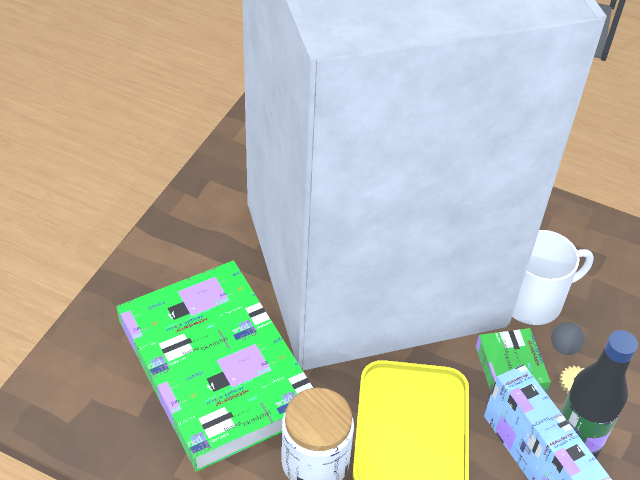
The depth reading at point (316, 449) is 1.09m.
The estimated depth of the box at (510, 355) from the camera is 1.27m.
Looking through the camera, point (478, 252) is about 1.18m away.
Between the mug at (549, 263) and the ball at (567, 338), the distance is 0.12m.
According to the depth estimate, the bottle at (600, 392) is 1.08m from the camera.
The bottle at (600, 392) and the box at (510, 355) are 0.20m apart.
